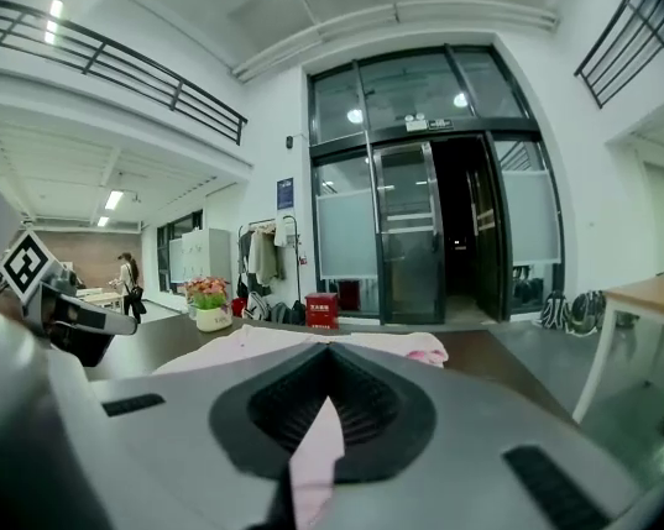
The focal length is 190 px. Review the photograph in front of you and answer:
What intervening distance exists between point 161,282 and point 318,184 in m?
6.13

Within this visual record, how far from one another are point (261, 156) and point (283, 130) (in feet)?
1.84

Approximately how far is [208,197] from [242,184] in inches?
42.23

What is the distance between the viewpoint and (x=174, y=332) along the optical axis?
516mm

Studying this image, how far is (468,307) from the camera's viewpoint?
245.2 cm

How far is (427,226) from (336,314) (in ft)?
5.15

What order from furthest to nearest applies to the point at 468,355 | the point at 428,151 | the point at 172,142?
the point at 428,151 → the point at 172,142 → the point at 468,355

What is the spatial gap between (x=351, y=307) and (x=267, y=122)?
338.6 cm

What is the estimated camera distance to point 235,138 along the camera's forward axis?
267.9 cm

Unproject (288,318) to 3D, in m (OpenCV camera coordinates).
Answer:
(-0.502, 0.624, 2.110)

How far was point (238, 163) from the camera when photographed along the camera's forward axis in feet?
8.36

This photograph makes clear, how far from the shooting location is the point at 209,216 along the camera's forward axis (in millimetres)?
3268

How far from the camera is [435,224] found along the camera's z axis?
2128 mm

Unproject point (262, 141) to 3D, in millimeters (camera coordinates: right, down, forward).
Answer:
(-1170, -2081, 2658)

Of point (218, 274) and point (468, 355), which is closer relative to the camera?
point (468, 355)

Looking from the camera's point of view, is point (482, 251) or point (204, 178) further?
point (204, 178)

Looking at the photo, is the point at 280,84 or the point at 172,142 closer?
the point at 172,142

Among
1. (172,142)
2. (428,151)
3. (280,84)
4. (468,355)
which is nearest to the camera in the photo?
(468,355)

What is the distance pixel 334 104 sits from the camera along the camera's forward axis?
2.56m

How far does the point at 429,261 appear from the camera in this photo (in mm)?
2208

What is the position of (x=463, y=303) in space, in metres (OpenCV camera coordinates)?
(1.965, 0.595, 2.461)

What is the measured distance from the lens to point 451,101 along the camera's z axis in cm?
189.1

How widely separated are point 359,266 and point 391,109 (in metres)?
2.46
